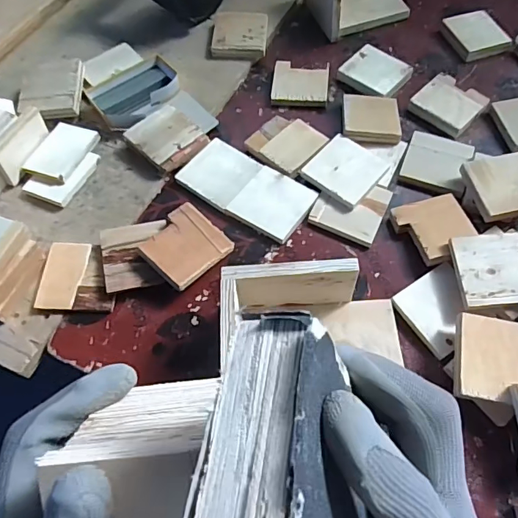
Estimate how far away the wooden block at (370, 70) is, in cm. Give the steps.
Edge pixels: (347, 59), (401, 87)
True size: about 9.7 cm
Size in the image = sqrt((401 - 347)^2 + (87 - 59)^2) = 61 px
Focal length: about 460 px
Distance = focal length * true size / size in the image = 460 * 9.7 / 61 = 73.1 cm
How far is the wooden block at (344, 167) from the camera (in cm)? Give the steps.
Edge pixels: (318, 152), (372, 188)
True size: about 9.0 cm
Size in the image = sqrt((372 - 318)^2 + (188 - 152)^2) = 65 px
Distance = focal length * true size / size in the image = 460 * 9.0 / 65 = 63.7 cm
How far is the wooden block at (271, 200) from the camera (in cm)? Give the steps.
Edge pixels: (243, 187), (302, 221)
True size: about 9.1 cm
Size in the image = sqrt((302 - 243)^2 + (221 - 187)^2) = 68 px
Distance = focal length * true size / size in the image = 460 * 9.1 / 68 = 61.6 cm
